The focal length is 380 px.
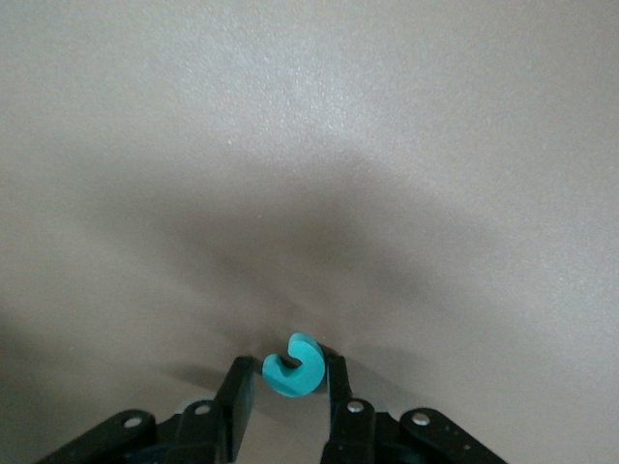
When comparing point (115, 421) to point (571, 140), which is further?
point (571, 140)

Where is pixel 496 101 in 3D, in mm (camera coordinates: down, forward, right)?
(-49, 135, 67)

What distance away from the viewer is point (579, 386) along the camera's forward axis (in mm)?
161

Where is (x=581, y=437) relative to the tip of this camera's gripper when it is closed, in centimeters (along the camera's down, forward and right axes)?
(2.8, 0.2, 13.1)

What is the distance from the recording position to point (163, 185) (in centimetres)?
13.8

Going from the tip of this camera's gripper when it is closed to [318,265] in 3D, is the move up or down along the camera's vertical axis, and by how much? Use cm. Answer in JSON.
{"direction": "up", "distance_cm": 5.1}

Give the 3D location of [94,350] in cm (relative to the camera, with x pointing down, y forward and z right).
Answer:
(4.6, 15.0, -8.8)

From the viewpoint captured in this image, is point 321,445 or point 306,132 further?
point 321,445

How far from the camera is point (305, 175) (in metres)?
0.139

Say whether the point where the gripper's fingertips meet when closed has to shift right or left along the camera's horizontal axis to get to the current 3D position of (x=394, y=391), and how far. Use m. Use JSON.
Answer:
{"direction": "right", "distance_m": 0.045}

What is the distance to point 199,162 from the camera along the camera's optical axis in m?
0.136

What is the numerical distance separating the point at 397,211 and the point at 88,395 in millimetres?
147

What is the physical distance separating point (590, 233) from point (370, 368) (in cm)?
10.3

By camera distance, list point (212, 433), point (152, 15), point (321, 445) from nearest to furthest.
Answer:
point (212, 433)
point (152, 15)
point (321, 445)

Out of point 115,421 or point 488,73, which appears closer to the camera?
point 115,421

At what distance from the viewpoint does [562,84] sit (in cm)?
13.5

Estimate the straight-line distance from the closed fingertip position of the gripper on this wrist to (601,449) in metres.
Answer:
0.144

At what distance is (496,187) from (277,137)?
85 millimetres

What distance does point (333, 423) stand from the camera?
111mm

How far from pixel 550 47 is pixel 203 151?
0.425 ft

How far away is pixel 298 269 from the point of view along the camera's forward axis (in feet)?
0.479

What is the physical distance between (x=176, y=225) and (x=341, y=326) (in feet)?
0.248

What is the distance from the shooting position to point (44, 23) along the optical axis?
125 mm

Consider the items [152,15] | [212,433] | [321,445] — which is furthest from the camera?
[321,445]

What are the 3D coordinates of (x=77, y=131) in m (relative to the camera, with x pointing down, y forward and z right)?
(-0.037, 0.133, -0.084)

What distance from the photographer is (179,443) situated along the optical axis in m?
0.093

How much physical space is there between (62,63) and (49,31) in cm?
1.0
